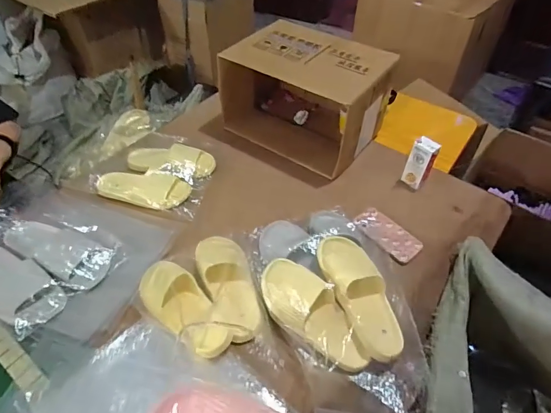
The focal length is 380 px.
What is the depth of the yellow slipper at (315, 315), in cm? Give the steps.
Edge pixels: (260, 281), (370, 358)
Real size across the line of sight ≈ 25.0 cm
Size in pixels = √((370 − 260)² + (358 − 281)²) = 134 px
Distance from the camera = focal length × real size ÷ size in pixels = 380 × 25.0 ÷ 134 = 70.9 cm
